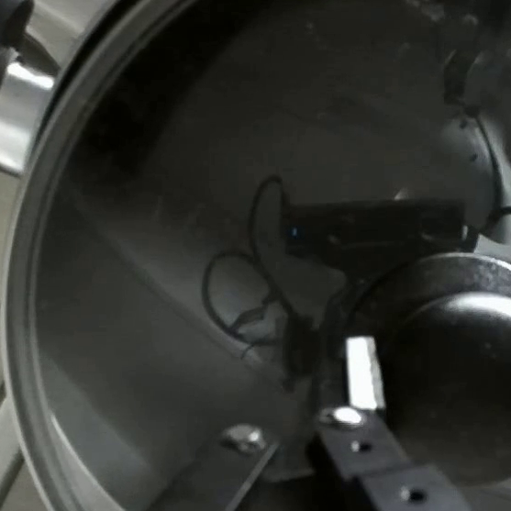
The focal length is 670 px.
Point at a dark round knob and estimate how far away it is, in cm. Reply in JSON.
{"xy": [479, 398], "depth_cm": 15.8}
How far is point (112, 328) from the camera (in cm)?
21.1
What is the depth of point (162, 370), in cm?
21.4
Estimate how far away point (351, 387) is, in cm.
14.0
